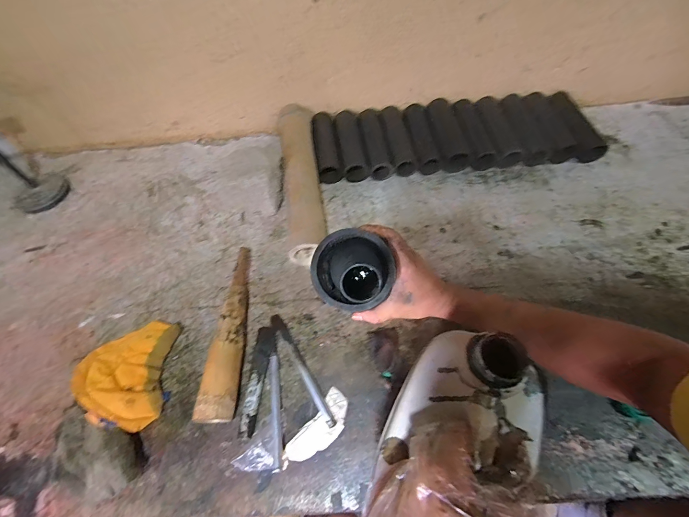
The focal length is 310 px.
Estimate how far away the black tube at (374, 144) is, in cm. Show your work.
Edge pixels: (367, 109), (384, 179)
Real size ≈ 16.2 cm
Apparent size = √((384 − 367)² + (179 − 109)²) = 72 px
Depth = focal length × real size ÷ apparent size = 310 × 16.2 ÷ 72 = 69.8 cm
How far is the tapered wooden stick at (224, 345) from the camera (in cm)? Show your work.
Edge pixels: (250, 249), (207, 422)
Real size ≈ 28.2 cm
Apparent size = √((250 − 207)² + (422 − 249)²) = 178 px
Depth = focal length × real size ÷ apparent size = 310 × 28.2 ÷ 178 = 49.1 cm
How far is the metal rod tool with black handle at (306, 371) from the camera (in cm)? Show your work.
Edge pixels: (273, 315), (334, 425)
Real size ≈ 19.0 cm
Apparent size = √((334 − 273)² + (425 − 315)²) = 126 px
Depth = focal length × real size ÷ apparent size = 310 × 19.0 ÷ 126 = 46.7 cm
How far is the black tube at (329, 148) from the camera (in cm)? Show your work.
Edge pixels: (320, 112), (332, 184)
Real size ≈ 16.4 cm
Apparent size = √((332 − 320)² + (184 − 112)²) = 73 px
Depth = focal length × real size ÷ apparent size = 310 × 16.4 ÷ 73 = 69.6 cm
